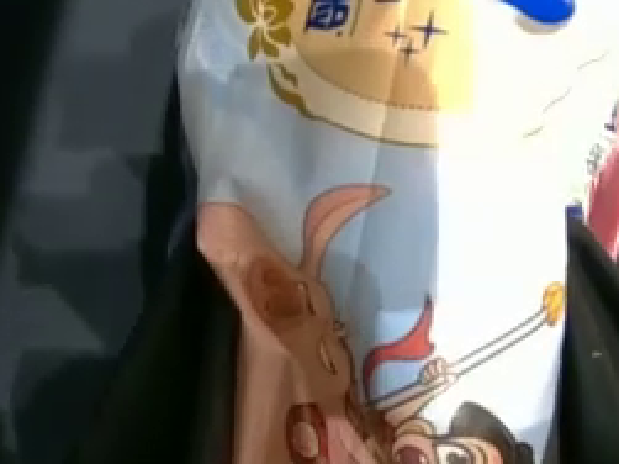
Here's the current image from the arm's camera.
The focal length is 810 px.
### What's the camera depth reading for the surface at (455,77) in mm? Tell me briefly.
The camera sees the surface at (455,77) at a depth of 89 millimeters.

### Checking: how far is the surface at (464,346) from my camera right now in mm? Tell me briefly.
In this image, the depth of the surface at (464,346) is roughly 89 millimeters.

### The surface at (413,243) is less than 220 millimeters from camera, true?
Yes.

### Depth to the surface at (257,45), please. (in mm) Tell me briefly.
The surface at (257,45) is at a depth of 100 millimeters.

